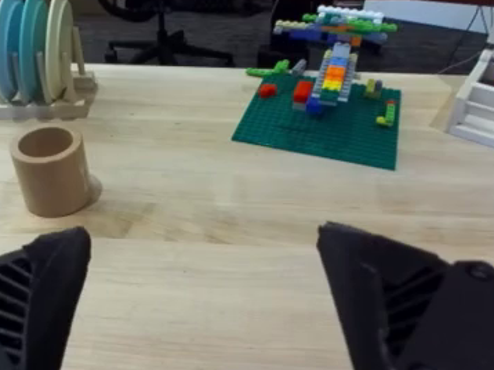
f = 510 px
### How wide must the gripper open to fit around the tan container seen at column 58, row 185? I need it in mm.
About 55 mm

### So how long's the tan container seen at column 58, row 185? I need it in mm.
About 79 mm

